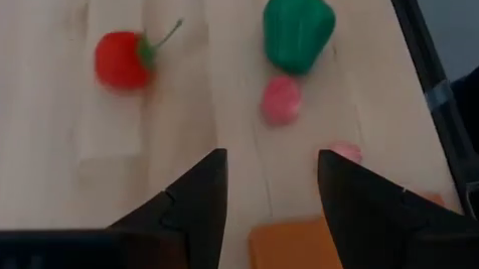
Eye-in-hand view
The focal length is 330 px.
To be level with the pink ball at pixel (282,94), the gripper must still advance 4.3 inches.
The forward offset of the red toy fruit at pixel (125,51) from the gripper's fingertips along the gripper's axis is 4.5 inches.
Lining up the fingers on the red toy fruit at pixel (125,51) means moving them 3.4 inches left and 0.8 inches up.
To line the gripper up with the pink ball at pixel (282,94), it needs to move 0.6 inches right.
